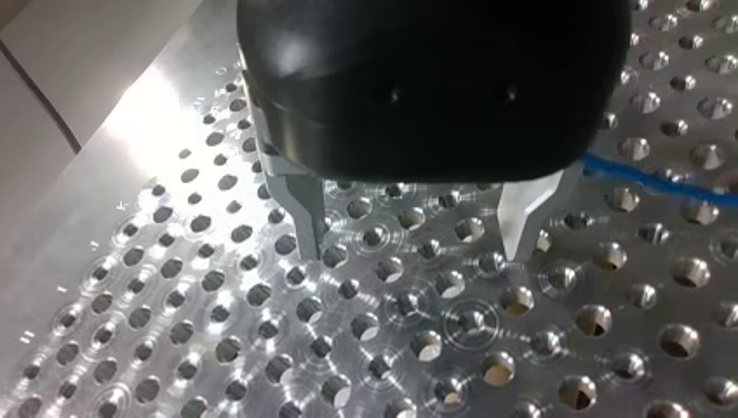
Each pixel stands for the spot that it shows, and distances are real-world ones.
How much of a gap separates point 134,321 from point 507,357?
0.13m

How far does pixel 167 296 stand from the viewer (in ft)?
0.61

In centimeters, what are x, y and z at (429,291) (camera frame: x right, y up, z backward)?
(1.6, -2.0, -16.0)

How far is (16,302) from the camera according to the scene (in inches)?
8.17

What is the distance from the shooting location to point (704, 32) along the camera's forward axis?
18.4 centimetres

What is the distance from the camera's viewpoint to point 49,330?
0.637 ft

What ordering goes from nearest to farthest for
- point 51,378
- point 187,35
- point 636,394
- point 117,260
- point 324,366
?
point 636,394 < point 324,366 < point 51,378 < point 117,260 < point 187,35

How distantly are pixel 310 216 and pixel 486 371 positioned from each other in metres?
0.07

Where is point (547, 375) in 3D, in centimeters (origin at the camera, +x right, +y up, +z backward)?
(4.5, -3.9, -13.7)

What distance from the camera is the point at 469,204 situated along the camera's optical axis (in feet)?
0.57

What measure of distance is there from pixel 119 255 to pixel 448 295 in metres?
0.13

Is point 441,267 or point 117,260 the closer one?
point 441,267

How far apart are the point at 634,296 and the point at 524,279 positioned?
29 mm

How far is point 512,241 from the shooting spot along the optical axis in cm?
15.2

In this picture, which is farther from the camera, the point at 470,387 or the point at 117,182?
the point at 117,182

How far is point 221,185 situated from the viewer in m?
0.21

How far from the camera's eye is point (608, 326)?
0.14 meters
